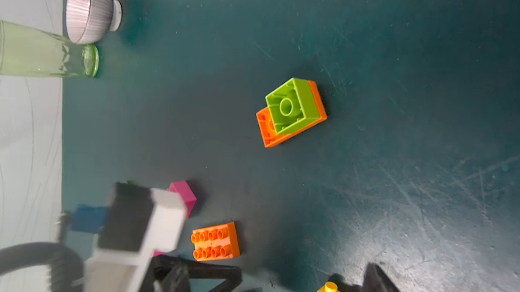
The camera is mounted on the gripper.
Considering only the image's vertical axis, the way the green brick at 292,104 lies from the orange brick at 216,240 is up.
Looking at the gripper, you'd find the green brick at 292,104 off to the right in this shot.
Side of the gripper the orange brick at 216,240 is on (as seen in the image): left
